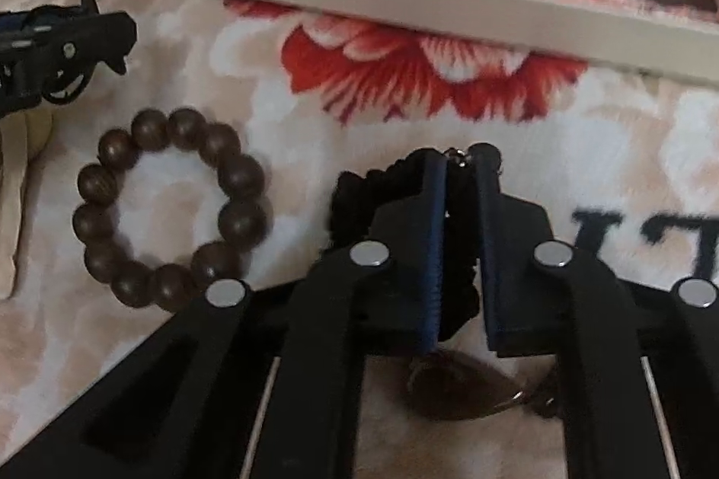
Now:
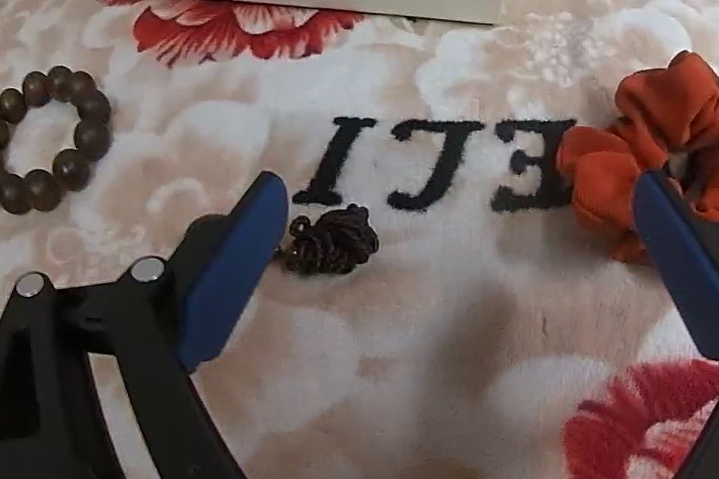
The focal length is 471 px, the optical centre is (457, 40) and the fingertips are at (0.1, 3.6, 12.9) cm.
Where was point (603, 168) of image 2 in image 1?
out of view
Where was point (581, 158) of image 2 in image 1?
out of view
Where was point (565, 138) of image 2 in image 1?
out of view
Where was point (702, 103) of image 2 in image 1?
out of view
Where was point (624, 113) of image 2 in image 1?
out of view
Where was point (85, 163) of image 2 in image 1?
[236, 256]
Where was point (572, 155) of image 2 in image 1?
out of view
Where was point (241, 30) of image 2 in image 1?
[435, 73]
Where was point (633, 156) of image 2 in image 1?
out of view
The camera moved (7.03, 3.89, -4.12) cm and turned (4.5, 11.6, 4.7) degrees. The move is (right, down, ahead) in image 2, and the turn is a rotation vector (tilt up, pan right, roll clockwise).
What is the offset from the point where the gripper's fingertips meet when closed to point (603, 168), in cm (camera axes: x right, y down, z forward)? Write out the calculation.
Match in image 1: out of view, so can't triangulate
Depth ≈ 15.1 cm
Right of the camera ≈ 5.0 cm
Down from the camera ≈ 4.4 cm
From the fingertips = (right, down, depth) - fingertips = (5.0, 4.4, 15.1) - (0.1, 3.6, 12.9) = (4.9, 0.8, 2.2) cm
Between the fingers? no
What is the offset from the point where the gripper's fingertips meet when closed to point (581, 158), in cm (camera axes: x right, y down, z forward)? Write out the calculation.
Match in image 1: out of view, so can't triangulate
Depth ≈ 15.5 cm
Right of the camera ≈ 4.3 cm
Down from the camera ≈ 4.1 cm
From the fingertips = (right, down, depth) - fingertips = (4.3, 4.1, 15.5) - (0.1, 3.6, 12.9) = (4.2, 0.5, 2.6) cm
Between the fingers? no
